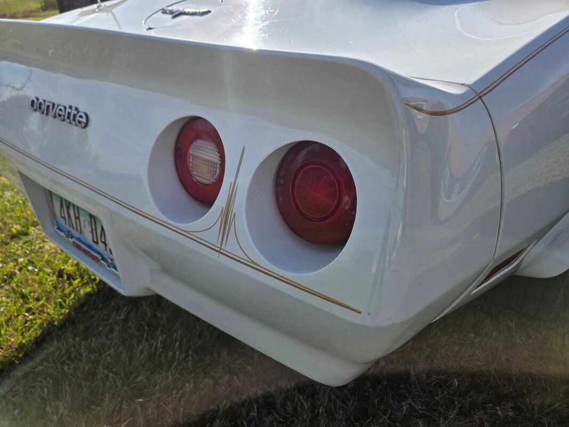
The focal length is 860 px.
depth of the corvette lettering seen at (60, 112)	1.71 m
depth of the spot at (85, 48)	1.63 m
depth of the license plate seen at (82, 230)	1.89 m
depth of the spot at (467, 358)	1.90 m
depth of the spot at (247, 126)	1.42 m
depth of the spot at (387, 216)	1.28 m
